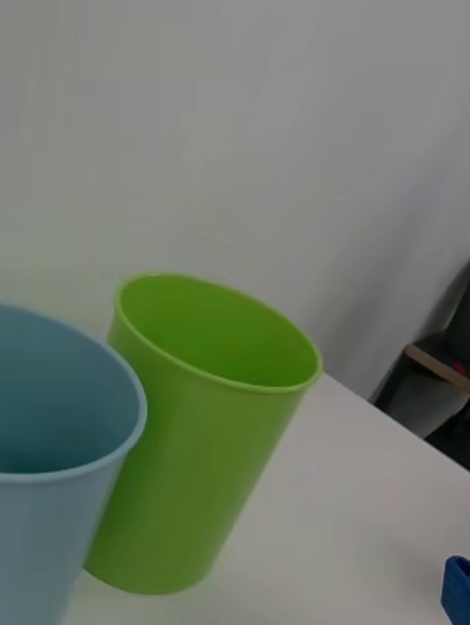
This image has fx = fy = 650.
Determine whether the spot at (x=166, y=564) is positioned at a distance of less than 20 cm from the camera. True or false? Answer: False.
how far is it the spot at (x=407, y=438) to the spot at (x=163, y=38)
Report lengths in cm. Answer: About 61.5 cm.
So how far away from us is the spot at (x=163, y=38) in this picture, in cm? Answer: About 53.9 cm.
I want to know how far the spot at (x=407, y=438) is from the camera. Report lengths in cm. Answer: About 90.7 cm.
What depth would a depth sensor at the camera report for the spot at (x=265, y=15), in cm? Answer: About 61.6 cm.
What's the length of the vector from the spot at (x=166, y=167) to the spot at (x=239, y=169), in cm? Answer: About 11.1 cm.
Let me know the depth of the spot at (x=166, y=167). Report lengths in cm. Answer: About 61.2 cm.
